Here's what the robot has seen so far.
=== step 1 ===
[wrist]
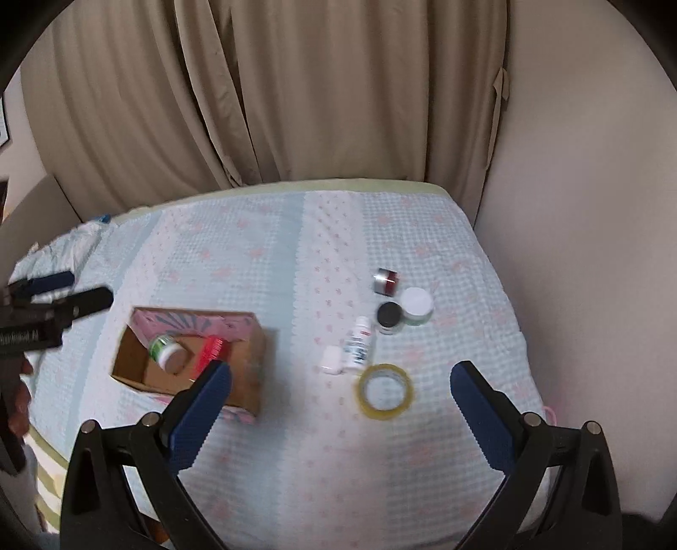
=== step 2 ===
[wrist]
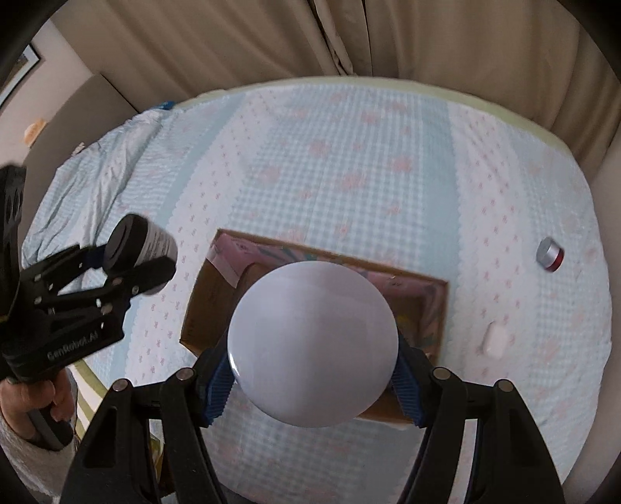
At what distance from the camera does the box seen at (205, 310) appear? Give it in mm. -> 316 mm
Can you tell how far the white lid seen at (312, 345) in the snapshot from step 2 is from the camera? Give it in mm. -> 85 mm
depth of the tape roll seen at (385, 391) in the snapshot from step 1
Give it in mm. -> 441 mm
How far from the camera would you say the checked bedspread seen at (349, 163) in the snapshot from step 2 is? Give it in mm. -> 424 mm
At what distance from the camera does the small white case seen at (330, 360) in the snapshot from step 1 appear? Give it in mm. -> 480 mm
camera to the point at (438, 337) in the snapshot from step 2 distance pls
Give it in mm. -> 225 mm
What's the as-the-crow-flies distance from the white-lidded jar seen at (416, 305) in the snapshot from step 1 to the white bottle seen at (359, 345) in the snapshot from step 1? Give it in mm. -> 139 mm
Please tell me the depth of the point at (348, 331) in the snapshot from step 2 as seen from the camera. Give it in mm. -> 87 mm
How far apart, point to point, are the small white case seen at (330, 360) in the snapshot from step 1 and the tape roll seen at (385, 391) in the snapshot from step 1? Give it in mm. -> 117 mm
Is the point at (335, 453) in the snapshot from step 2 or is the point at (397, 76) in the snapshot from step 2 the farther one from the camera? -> the point at (397, 76) in the snapshot from step 2
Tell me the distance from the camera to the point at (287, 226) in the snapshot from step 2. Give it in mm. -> 402 mm
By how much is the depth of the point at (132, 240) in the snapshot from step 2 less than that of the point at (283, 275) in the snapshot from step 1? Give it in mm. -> 493 mm
